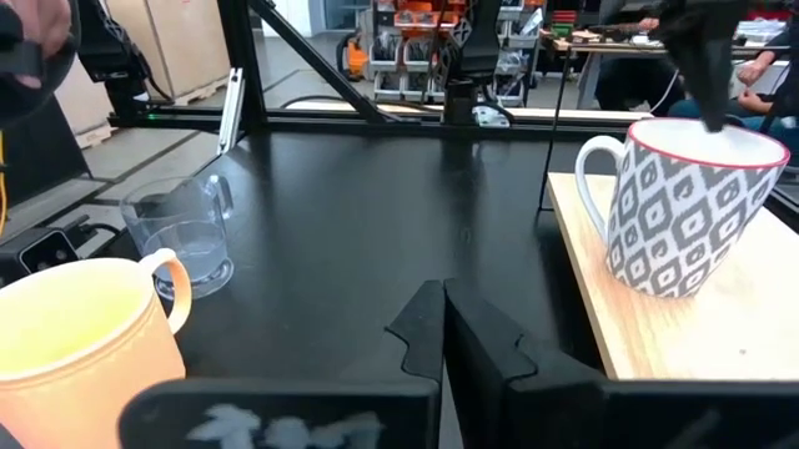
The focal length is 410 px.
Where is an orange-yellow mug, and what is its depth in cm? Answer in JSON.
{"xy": [88, 329], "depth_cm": 23.8}
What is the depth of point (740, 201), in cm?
22.9
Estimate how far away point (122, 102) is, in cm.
69.0
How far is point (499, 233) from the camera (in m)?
0.431
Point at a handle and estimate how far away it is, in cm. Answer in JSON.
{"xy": [162, 257], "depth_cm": 26.5}
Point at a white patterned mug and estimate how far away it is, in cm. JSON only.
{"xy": [697, 176], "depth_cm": 22.8}
